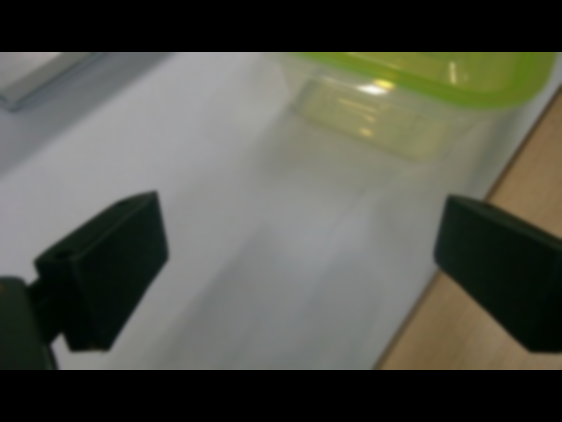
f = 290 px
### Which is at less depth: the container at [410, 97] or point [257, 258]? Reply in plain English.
That's point [257, 258].

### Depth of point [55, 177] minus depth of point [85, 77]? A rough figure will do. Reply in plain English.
Depth difference is -4 centimetres.

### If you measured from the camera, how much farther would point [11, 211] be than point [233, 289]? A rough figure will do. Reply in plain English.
Estimated 3 centimetres.

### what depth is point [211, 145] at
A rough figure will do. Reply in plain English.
Around 16 centimetres.

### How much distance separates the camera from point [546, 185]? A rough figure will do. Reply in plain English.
13 centimetres.

